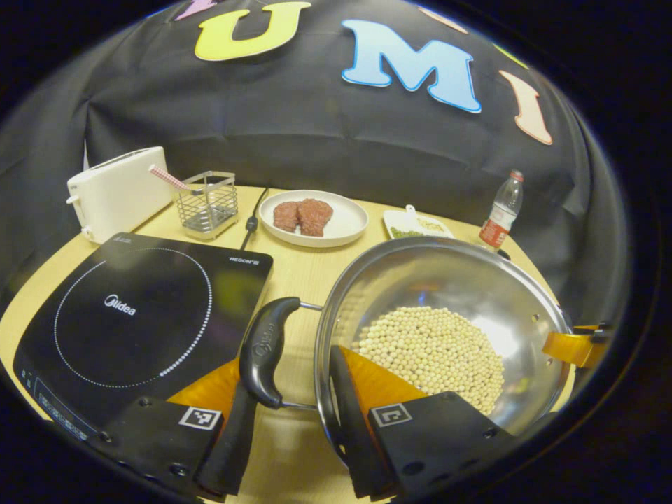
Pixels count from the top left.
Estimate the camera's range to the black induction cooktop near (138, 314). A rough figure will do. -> 15 cm
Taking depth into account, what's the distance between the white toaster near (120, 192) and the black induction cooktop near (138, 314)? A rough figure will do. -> 32 cm
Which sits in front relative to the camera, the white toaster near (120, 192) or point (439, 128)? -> the white toaster near (120, 192)
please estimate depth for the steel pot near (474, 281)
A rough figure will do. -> 25 cm
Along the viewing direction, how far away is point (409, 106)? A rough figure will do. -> 42 cm
